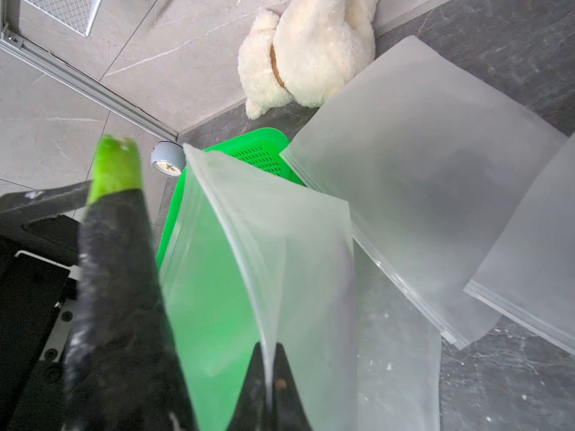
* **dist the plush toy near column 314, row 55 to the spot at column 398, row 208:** 19.8 cm
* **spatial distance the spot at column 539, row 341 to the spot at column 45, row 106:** 93.2 cm
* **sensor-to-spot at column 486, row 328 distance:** 21.3 cm
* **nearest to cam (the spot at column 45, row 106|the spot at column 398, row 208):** the spot at column 398, row 208
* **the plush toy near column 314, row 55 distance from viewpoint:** 29.6 cm
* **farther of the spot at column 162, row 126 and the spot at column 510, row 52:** the spot at column 162, row 126
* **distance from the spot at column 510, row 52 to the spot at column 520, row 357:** 27.1 cm
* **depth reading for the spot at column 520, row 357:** 20.4 cm
